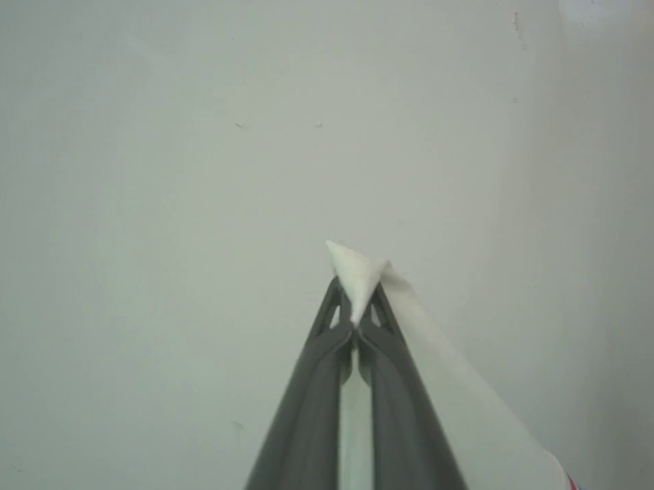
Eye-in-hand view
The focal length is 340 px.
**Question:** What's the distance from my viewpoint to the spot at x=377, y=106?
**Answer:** Approx. 43.6 centimeters

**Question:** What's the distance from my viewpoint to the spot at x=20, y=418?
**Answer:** Approx. 31.8 centimeters

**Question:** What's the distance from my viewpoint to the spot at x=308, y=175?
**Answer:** Approx. 38.1 centimeters

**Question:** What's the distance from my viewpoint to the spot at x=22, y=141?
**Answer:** Approx. 36.3 centimeters

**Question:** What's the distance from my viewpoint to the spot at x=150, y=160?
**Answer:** Approx. 36.9 centimeters

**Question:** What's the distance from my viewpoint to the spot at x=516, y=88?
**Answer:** Approx. 47.6 centimeters

